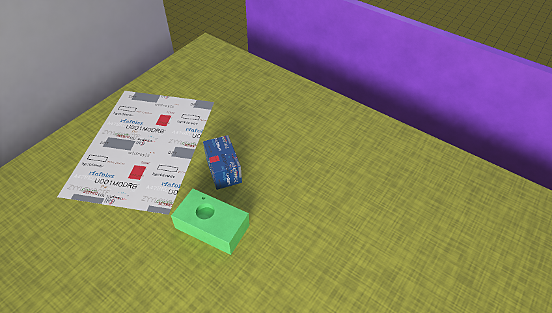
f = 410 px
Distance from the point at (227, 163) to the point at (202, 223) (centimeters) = 12.1 cm
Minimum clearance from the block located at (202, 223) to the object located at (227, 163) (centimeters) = 3.7 cm
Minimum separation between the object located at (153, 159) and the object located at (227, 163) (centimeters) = 2.8 cm
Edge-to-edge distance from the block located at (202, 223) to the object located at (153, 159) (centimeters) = 2.6 cm
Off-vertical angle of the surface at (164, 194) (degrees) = 90°
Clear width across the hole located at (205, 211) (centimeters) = 3.1 cm
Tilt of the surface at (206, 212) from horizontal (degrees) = 0°
